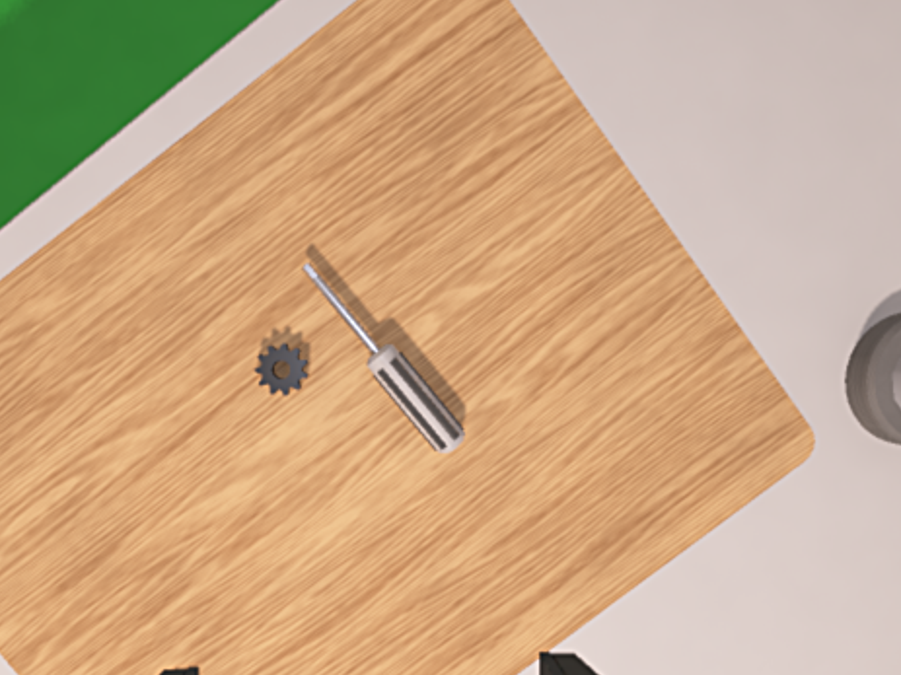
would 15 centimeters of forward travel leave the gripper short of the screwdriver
Yes.
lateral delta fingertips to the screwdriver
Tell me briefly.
Something like 2.4 centimeters right.
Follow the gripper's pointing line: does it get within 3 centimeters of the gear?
No.
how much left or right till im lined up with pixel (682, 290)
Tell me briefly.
From here, 21.1 centimeters right.
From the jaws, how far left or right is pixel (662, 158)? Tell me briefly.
Maybe 19.5 centimeters right.
